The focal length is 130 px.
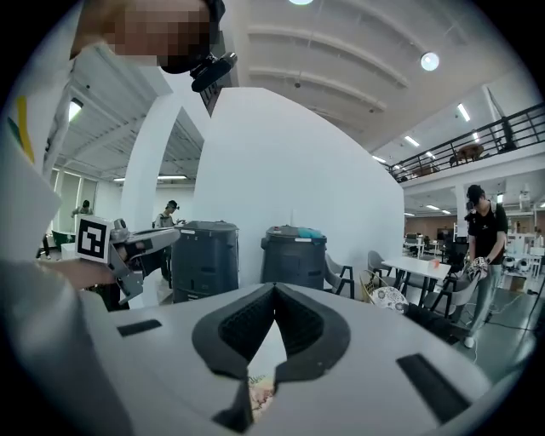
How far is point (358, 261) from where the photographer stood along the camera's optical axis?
1927mm

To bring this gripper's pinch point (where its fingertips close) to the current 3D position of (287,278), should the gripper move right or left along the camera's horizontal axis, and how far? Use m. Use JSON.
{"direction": "right", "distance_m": 0.115}

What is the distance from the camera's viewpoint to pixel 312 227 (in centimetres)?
182.5

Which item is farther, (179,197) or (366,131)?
(366,131)

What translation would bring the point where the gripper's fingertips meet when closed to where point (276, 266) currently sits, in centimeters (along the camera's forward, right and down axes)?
(91.5, 2.4, 33.1)

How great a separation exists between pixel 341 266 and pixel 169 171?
169.06 inches

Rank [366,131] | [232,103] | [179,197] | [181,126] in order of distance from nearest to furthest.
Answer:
[181,126]
[232,103]
[179,197]
[366,131]

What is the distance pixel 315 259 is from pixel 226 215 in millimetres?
1255

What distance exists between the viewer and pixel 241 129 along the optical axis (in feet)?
5.670

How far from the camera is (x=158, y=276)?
2.054m

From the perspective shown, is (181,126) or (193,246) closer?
(193,246)

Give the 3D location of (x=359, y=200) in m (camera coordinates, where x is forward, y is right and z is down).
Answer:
(1.933, 1.444, -0.319)

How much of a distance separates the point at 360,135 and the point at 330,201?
5.821m

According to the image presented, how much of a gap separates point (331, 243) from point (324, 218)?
0.403 meters

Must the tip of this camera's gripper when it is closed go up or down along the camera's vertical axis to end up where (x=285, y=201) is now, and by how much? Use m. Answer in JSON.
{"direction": "up", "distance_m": 0.305}

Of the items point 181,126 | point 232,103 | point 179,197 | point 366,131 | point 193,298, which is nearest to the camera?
point 193,298

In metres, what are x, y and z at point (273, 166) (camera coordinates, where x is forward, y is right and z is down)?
(1.770, -0.006, -0.760)

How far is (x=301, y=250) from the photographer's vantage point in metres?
1.003

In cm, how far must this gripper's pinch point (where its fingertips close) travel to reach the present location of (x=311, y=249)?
97.7

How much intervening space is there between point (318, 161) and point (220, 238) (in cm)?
176.2

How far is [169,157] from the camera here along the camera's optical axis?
243.2 cm

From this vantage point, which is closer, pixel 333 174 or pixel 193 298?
pixel 193 298

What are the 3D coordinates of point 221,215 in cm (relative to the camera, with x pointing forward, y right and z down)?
(167.4, -71.0, -4.7)

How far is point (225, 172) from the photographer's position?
1698mm

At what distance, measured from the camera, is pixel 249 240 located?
5.590 feet

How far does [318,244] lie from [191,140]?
2.321m

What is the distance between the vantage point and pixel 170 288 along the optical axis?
5.775ft
